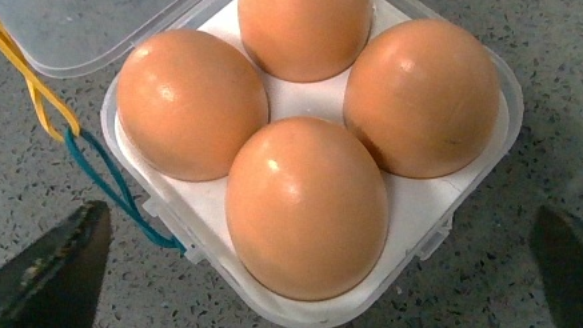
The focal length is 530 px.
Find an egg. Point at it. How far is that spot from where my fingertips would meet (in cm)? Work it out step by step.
Where the fingertips would meet: pixel (309, 219), depth ~ 10.0 cm
Egg: pixel (191, 96), depth ~ 13.7 cm
Forward = object depth - fingertip depth = 13.7 - 10.0 = 3.7 cm
Right of the fingertips ~ -2.7 cm
Down from the fingertips ~ -2.3 cm
Distance = sqrt(forward**2 + right**2 + down**2) = sqrt(3.7**2 + (-2.7)**2 + (-2.3)**2) = 5.1 cm
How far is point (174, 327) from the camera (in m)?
0.17
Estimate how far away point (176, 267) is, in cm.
17.5
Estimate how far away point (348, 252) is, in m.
0.12
